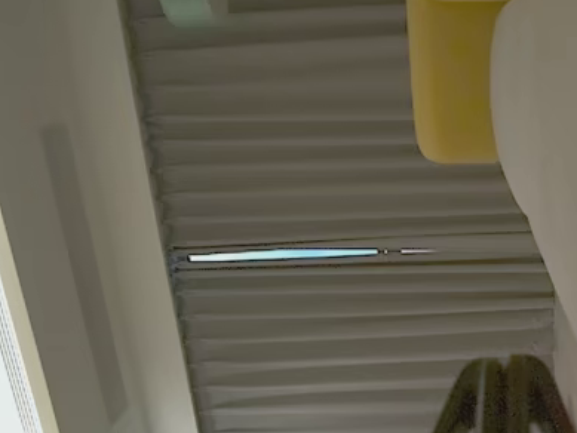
From where the picture was taken, pixel x=393, y=108 is about three hundred sixty-nine centimetres away.
From where the picture was taken, pixel x=183, y=141 is about three hundred ninety-seven centimetres away.
From where the picture was taken, pixel x=344, y=21 is about three hundred sixty-five centimetres away.
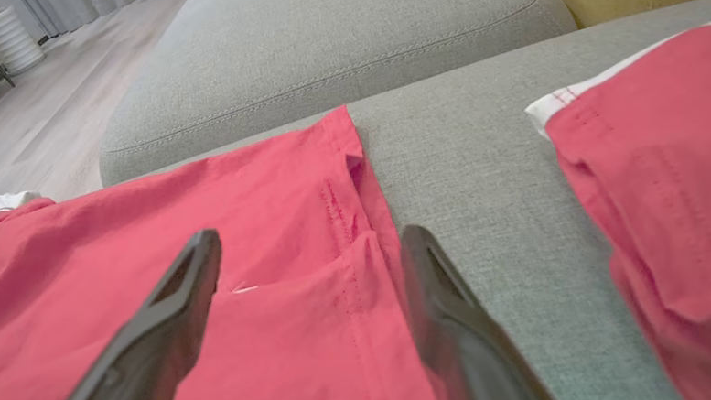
From where the picture was taken, pixel x=42, y=259 is about twenty-three centimetres away.
From where the picture was taken, pixel x=33, y=86 is about two hundred thirty-three centimetres away.
From where the picture was taken, pixel x=124, y=45 is about two hundred thirty centimetres away.
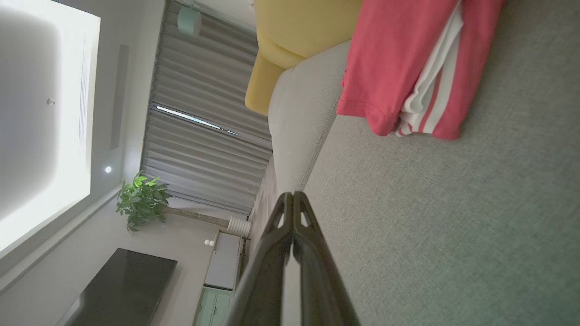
From where the picture was taken, pixel x=460, y=62 is about fourteen centimetres away.
From where the picture was taken, pixel x=62, y=45 is about two hundred five centimetres away.
From where the picture was taken, pixel x=532, y=169 is about eleven centimetres away.
